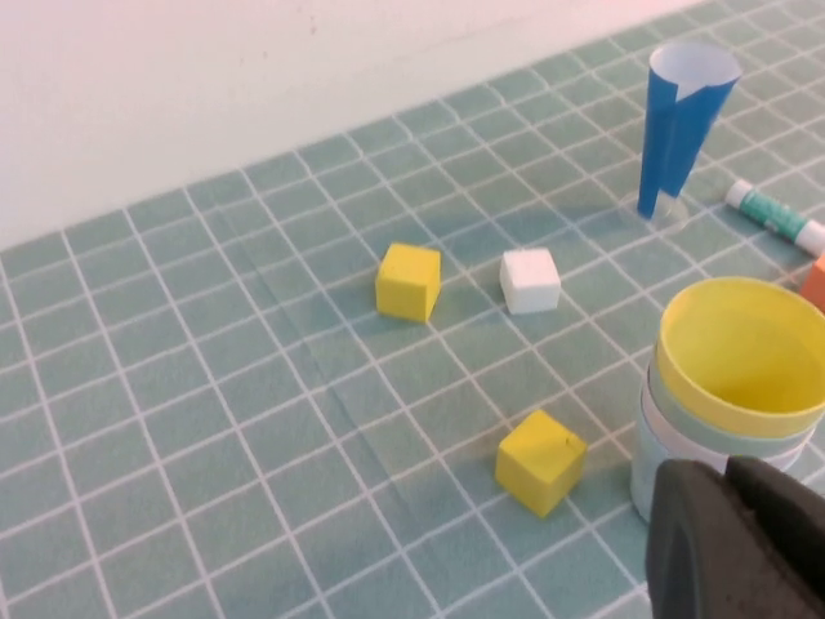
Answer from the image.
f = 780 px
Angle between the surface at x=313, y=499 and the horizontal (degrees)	0
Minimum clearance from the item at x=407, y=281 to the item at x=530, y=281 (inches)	1.7
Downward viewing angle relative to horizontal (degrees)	47
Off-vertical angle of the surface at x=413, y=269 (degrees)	88
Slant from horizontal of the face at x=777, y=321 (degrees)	75
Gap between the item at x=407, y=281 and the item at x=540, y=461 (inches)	4.5
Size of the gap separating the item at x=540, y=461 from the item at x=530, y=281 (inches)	4.2
